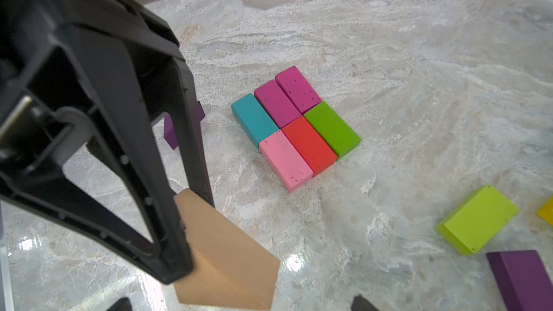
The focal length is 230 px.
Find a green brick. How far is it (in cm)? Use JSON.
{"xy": [332, 128], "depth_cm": 25.3}
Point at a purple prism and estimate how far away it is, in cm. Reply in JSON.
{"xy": [520, 300], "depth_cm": 18.2}
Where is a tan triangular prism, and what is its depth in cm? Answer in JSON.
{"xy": [233, 277], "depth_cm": 8.8}
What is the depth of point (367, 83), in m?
0.285
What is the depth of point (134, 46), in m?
0.081
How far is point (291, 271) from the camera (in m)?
0.222
